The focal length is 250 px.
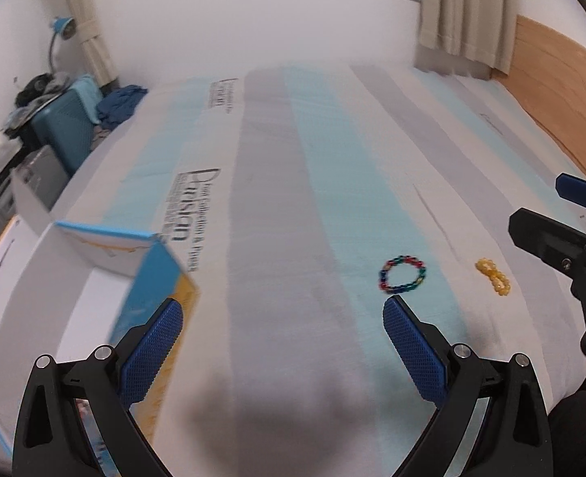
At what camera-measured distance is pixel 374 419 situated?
0.676 ft

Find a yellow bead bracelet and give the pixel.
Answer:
[493,276]

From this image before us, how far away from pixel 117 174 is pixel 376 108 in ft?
2.540

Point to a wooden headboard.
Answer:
[548,100]

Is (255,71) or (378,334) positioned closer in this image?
(378,334)

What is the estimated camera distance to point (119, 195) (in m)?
0.465

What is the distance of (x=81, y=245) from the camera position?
0.270 meters

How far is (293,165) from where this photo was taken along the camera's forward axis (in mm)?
491

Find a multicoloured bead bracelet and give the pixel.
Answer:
(401, 274)

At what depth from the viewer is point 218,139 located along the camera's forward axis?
58.6 cm

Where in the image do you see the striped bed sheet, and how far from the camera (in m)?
(276,193), 0.437 m

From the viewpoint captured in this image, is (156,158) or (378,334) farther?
(156,158)

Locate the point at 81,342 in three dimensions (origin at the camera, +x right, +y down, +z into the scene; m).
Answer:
(-0.311, 0.158, 0.248)

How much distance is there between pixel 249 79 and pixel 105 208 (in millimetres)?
708

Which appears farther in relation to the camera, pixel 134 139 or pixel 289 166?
pixel 134 139

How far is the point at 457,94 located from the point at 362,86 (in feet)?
1.548

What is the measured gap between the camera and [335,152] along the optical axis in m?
0.518

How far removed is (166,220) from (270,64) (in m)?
0.888

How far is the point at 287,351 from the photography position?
0.259 meters

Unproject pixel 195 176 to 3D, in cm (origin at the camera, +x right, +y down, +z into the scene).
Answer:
(-20.6, -13.2, 49.1)

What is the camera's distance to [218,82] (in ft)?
2.669
